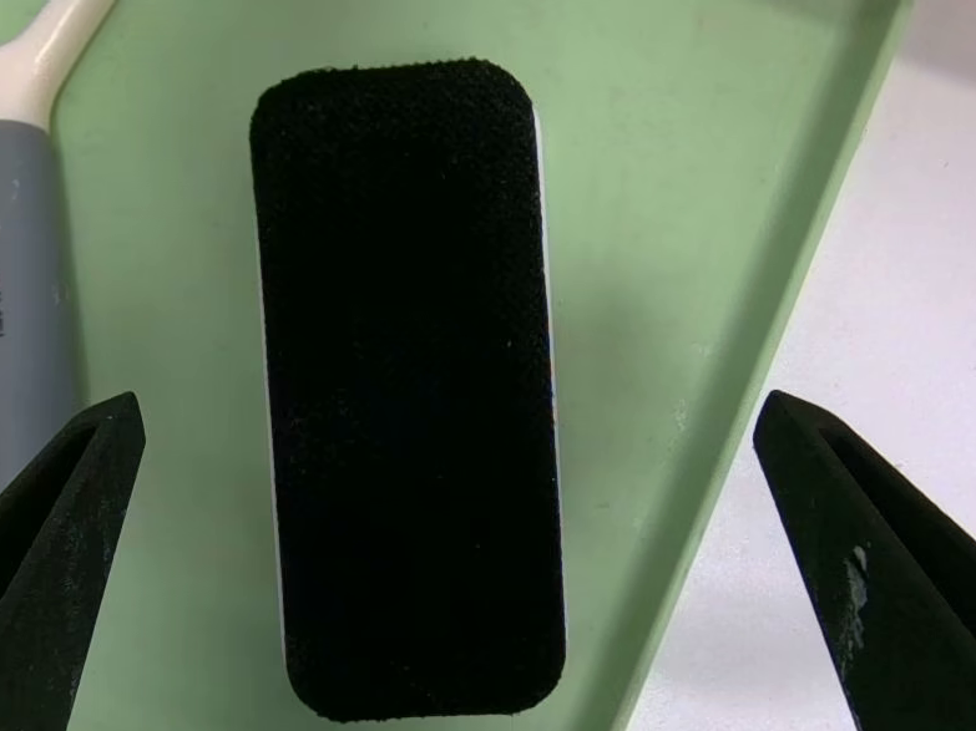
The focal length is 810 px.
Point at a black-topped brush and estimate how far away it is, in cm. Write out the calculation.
Location: (408, 248)
Edges: (388, 67), (433, 716)
Apparent size = √((433 − 388)² + (716 − 67)²) = 651 px
True size ≈ 12.7 cm
Distance from the camera = focal length × true size ÷ apparent size = 810 × 12.7 ÷ 651 = 15.8 cm
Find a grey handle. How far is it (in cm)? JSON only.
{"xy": [4, 313], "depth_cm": 16.8}
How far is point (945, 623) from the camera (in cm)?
7.6
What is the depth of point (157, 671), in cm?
19.2
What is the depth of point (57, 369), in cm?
17.4
